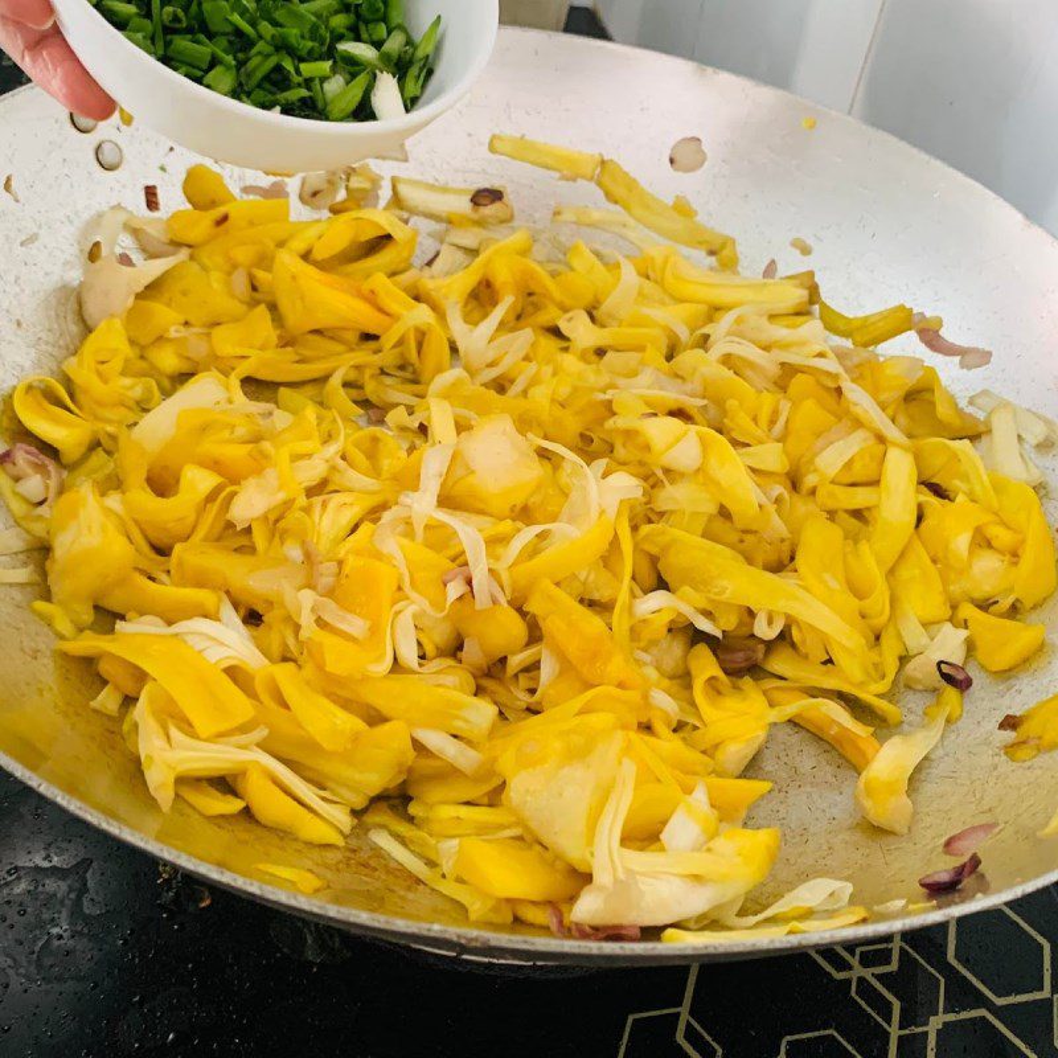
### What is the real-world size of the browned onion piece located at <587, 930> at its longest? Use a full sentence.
Tip to tip, the browned onion piece located at <587, 930> measures about 27mm.

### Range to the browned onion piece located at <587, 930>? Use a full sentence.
Along the camera's viewing axis, the browned onion piece located at <587, 930> is 502mm out.

